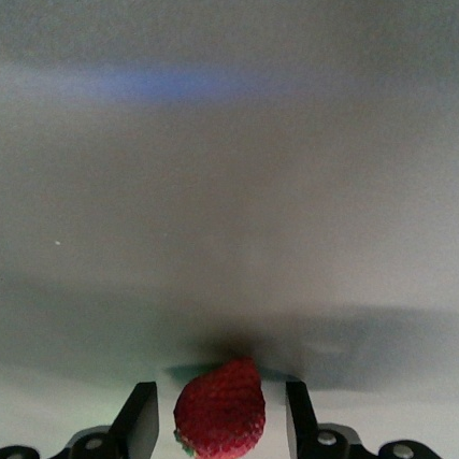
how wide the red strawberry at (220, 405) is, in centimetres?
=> My estimate is 3.3 centimetres.
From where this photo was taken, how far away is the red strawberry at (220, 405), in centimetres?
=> It's about 13.9 centimetres away.
